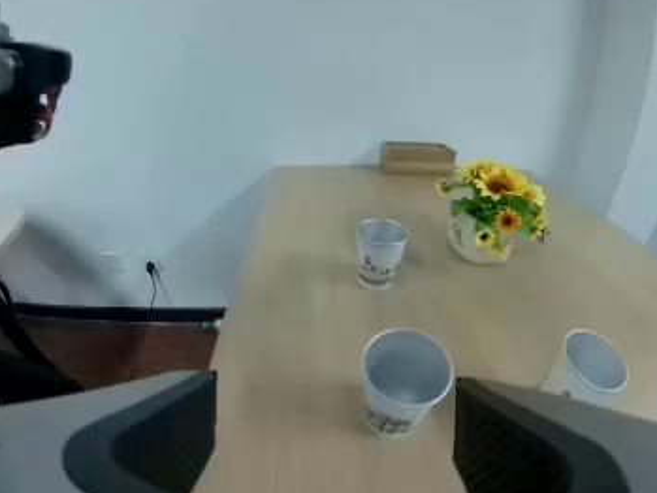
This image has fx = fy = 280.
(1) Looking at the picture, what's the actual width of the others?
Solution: 66 millimeters
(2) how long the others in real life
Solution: 98 millimeters
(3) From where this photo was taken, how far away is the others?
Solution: 385 millimeters
